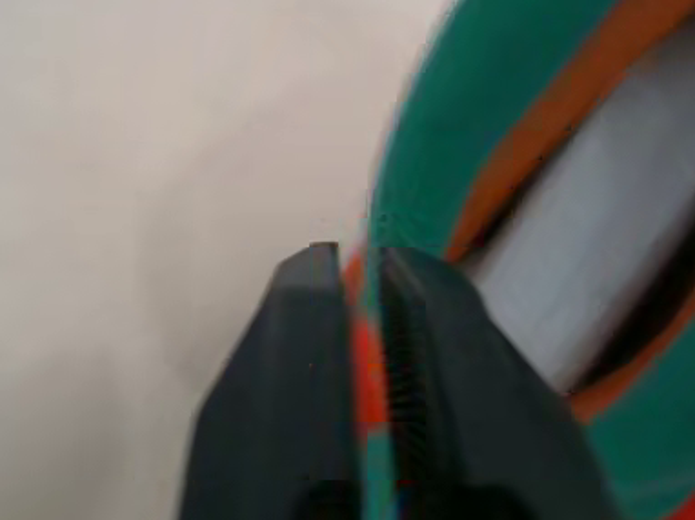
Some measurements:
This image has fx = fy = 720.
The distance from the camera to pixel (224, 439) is 2.5 inches.
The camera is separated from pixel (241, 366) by 2.8 inches.
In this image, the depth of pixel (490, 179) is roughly 5.2 inches.
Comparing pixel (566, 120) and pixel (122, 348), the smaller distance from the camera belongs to pixel (566, 120).
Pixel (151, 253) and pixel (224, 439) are 9.9 inches apart.
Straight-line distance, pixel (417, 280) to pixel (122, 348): 8.3 inches.
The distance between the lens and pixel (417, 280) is 3.3 inches.
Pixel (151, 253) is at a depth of 11.9 inches.
